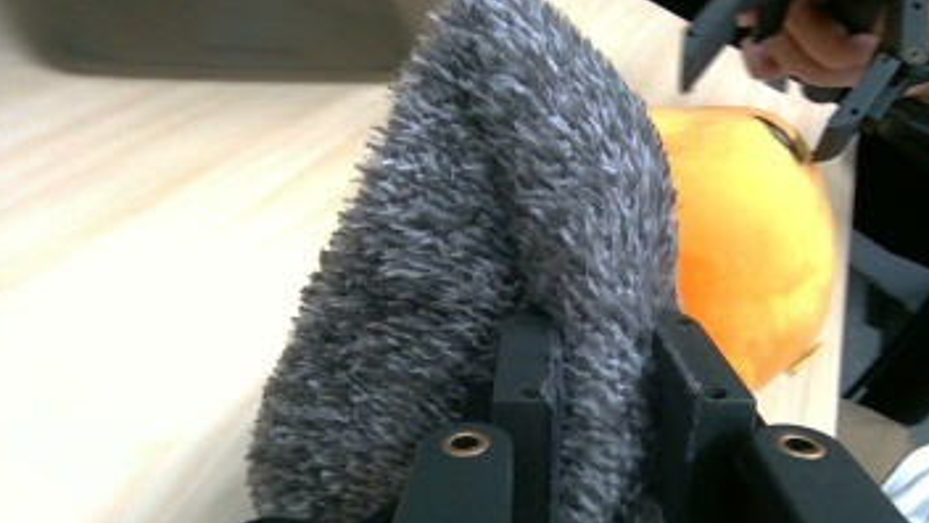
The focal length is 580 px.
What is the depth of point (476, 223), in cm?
9.1
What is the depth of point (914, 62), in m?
0.22
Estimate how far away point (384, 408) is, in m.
0.09
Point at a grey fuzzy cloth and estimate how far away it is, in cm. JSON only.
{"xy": [510, 215], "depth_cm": 8.9}
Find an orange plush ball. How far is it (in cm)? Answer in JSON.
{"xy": [758, 249], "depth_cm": 19.4}
